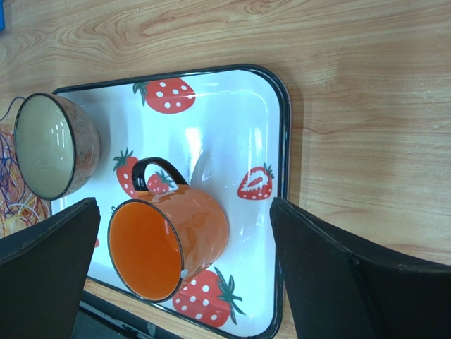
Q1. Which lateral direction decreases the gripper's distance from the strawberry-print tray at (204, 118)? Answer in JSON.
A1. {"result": "right"}

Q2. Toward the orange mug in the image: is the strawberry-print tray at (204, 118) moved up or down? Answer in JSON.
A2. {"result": "down"}

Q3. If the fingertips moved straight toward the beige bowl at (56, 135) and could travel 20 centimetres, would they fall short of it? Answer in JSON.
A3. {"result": true}

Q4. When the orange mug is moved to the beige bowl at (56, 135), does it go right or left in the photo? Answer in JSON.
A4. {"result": "left"}

